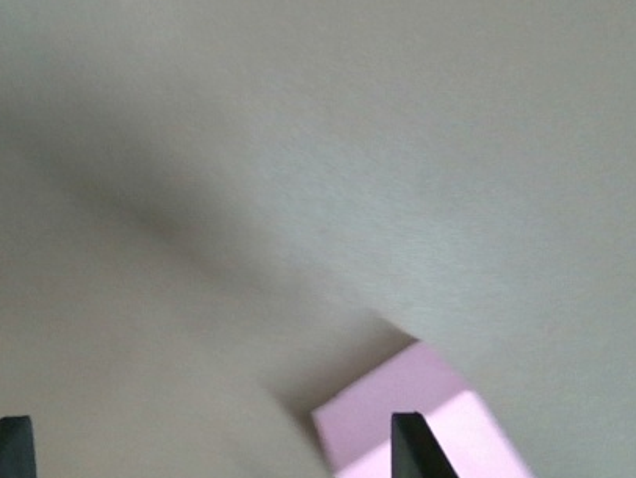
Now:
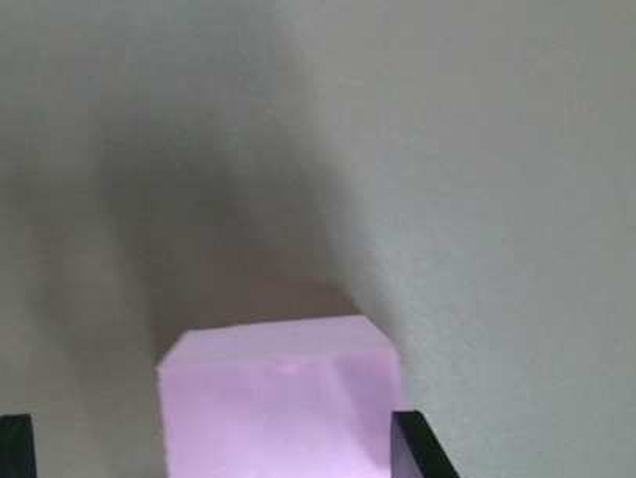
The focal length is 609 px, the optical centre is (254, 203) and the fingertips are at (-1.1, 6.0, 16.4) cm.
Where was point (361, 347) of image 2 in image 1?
[447, 387]
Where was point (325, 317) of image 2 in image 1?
[396, 355]
